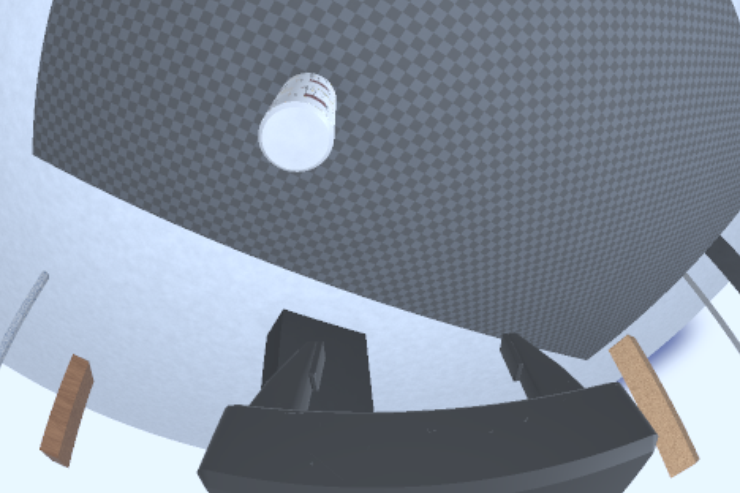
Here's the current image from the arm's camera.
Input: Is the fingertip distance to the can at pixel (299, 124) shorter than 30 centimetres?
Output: yes
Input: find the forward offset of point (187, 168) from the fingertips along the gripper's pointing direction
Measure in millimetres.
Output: 301
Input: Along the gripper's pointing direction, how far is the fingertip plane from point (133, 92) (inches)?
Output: 10.2
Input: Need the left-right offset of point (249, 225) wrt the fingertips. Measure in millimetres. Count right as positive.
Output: -204
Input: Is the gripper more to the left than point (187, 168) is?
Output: no
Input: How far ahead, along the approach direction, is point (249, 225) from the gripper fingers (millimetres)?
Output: 340
